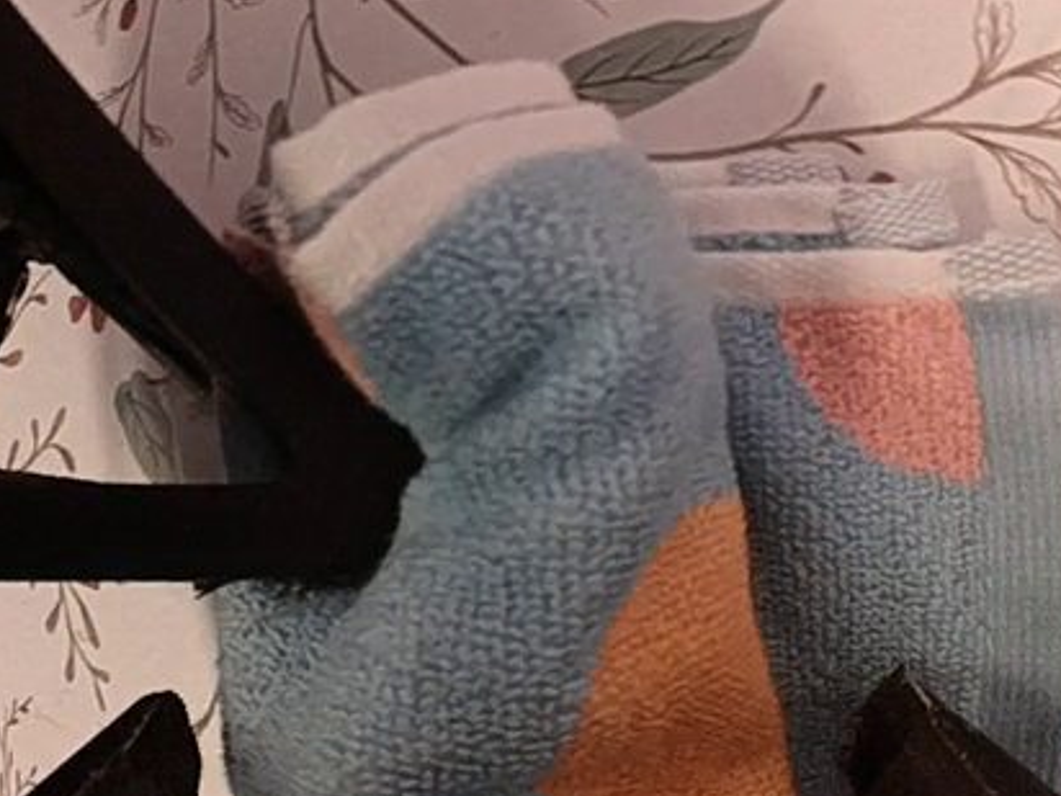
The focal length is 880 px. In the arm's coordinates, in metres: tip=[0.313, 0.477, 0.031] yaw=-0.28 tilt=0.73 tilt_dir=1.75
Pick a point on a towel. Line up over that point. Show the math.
Towel: at (531, 722)
Going straight down, the gripper lands at: (528, 741)
Gap right in the image ≈ 0.006 m
Gap up in the image ≈ 0.007 m
Image right, in the arm's axes = (cos(yaw), sin(yaw)) = (cos(-0.28), sin(-0.28)) = (0.961, -0.276)
Image up, in the arm's axes = (-sin(yaw), cos(yaw)) = (0.276, 0.961)
Move = gap right × image right + gap up × image up = 0.006 × (0.961, -0.276) + 0.007 × (0.276, 0.961) = (0.008, 0.005) m
New position = tip + move = (0.313, 0.477) + (0.008, 0.005) = (0.321, 0.482) m
Length of the move = √(0.008² + 0.005²) = 0.009 m
Already lined up (within 0.02 m)? 0.009 < 0.02, so yes
